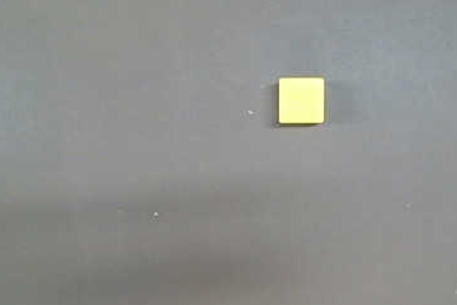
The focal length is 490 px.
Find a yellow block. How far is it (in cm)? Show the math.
Location: (300, 93)
Opposite edges: (279, 101), (324, 101)
Apparent span = 324 − 279 = 45 px
True span ≈ 5.0 cm
Distance from the camera = focal length × true span ÷ apparent span = 490 × 5.0 ÷ 45 = 54.4 cm
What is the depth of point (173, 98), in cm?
59.6
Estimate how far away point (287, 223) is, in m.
0.616
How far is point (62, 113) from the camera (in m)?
0.605
